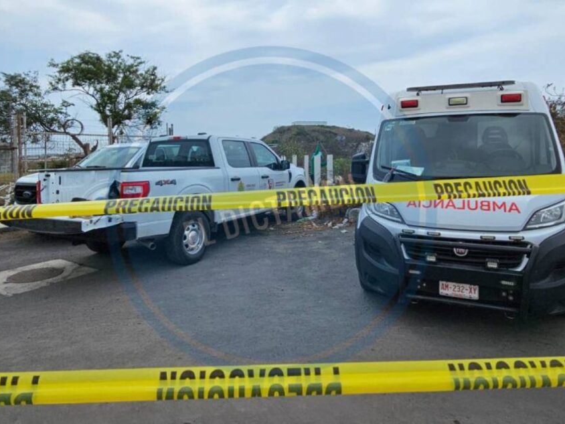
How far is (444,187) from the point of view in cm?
255

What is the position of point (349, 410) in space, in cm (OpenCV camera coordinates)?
(41, 124, 260)

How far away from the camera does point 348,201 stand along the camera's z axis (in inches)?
101

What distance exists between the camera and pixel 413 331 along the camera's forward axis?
3.68 m

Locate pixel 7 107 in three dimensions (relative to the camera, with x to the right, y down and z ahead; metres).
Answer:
(-15.82, -6.00, 23.49)

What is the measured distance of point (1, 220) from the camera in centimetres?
256

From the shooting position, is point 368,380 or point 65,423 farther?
point 65,423

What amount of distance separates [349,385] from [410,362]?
35 cm

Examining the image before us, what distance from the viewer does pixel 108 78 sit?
23267mm

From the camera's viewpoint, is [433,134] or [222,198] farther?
[433,134]

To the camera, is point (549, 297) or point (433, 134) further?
point (433, 134)

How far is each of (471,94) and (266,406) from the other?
11.3ft

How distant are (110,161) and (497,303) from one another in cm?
544

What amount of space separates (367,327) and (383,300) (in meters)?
0.64

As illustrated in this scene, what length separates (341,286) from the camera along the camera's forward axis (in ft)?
16.2

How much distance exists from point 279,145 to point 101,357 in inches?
807

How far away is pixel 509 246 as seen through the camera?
3201mm

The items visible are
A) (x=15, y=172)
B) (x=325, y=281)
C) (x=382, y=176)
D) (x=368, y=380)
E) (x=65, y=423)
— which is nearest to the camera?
(x=368, y=380)

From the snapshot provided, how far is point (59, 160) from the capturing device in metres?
11.5

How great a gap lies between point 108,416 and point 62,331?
5.14ft

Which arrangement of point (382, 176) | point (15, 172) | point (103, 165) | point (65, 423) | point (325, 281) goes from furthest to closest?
point (15, 172)
point (103, 165)
point (325, 281)
point (382, 176)
point (65, 423)

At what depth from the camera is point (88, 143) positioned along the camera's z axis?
40.6ft

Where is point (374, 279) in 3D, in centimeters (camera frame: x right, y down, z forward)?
(82, 60, 375)
